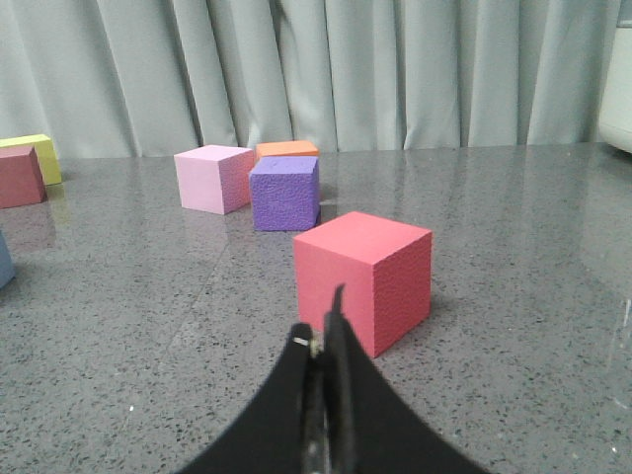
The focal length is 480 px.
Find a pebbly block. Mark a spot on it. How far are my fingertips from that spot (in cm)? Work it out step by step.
Where the fingertips would meet: pixel (325, 359), depth ≈ 11.7 cm
Pebbly block: pixel (283, 182), depth ≈ 44.7 cm
Ahead = object depth − fingertip depth = 44.7 − 11.7 = 33.0 cm
Right of the fingertips ≈ -3.0 cm
Down from the fingertips ≈ -7.2 cm
Total distance = √(ahead² + right² + down²) = √(33.0² + (-3.0)² + (-7.2)²) = 33.9 cm
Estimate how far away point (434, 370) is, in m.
0.265
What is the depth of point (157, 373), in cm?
27.6
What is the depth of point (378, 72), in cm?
72.3
